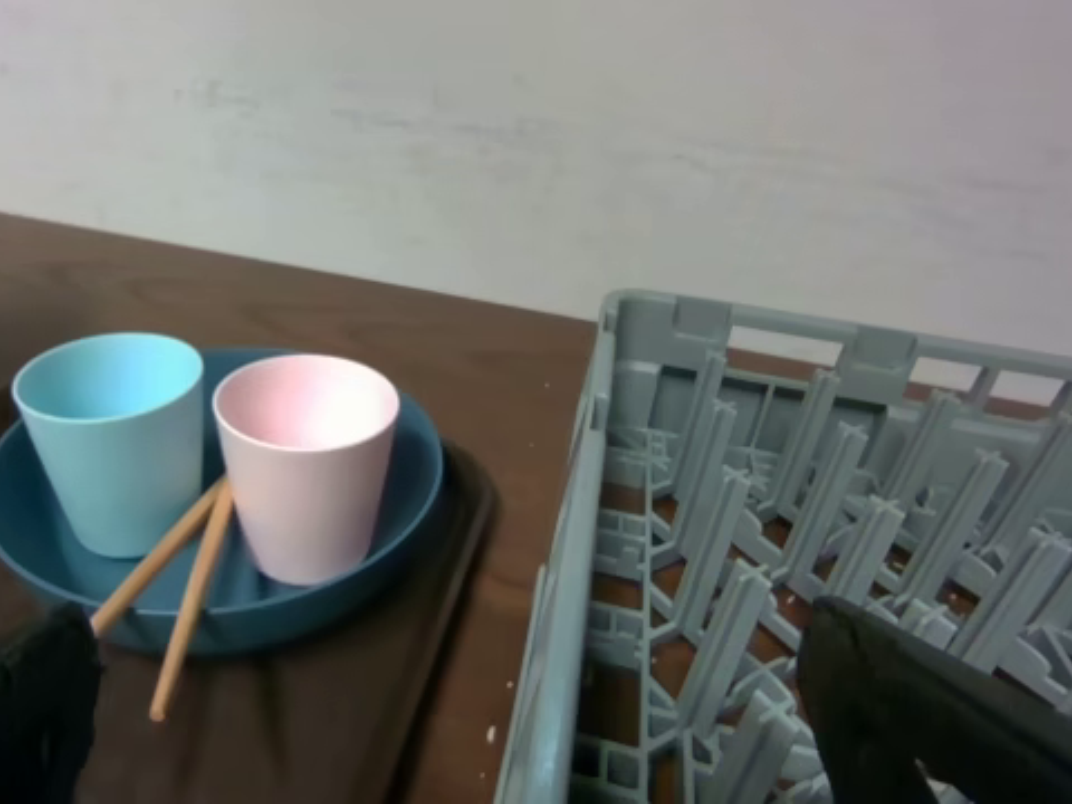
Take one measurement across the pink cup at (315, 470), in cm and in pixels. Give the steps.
True span ≈ 6.2 cm
Opposite edges: (226, 470), (385, 470)
Span in pixels = 385 − 226 = 159 px
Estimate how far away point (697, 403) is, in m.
0.397
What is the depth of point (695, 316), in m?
0.387
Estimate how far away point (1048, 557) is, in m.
0.262
